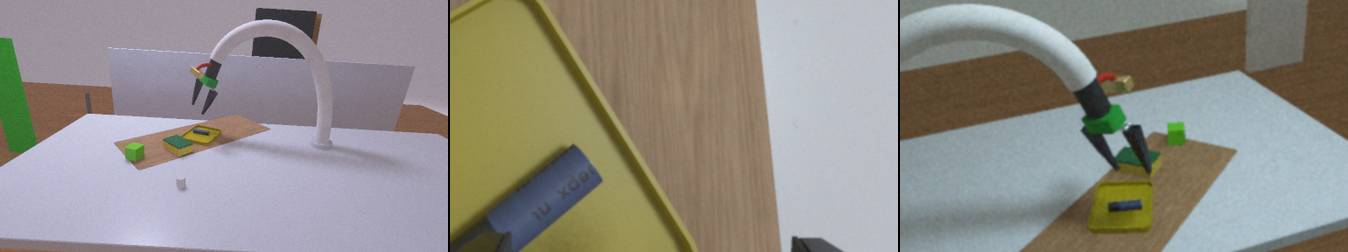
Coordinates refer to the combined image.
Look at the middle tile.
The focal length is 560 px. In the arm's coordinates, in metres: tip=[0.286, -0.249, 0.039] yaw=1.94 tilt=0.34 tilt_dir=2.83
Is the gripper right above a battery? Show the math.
Battery: at (535, 201)
Going straight down, the gripper lands at: (586, 197)
Offset right in the picture ≈ -0.024 m
Offset up in the picture ≈ 0.002 m
Picture right, in the arm's axes = (cos(yaw), sin(yaw)) = (cos(1.94), sin(1.94)) = (-0.361, 0.933)
Picture up, in the arm's axes = (-sin(yaw), cos(yaw)) = (-0.933, -0.361)
Move = offset right × picture right + offset up × picture up = -0.024 × (-0.361, 0.933) + 0.002 × (-0.933, -0.361) = (0.007, -0.023) m
Goal = tip + move = (0.286, -0.249) + (0.007, -0.023) = (0.293, -0.272) m
Distance to move = √(0.007² + (-0.023)²) = 0.024 m
Lined up (within 0.02 m)? 0.024 ≥ 0.02, so no
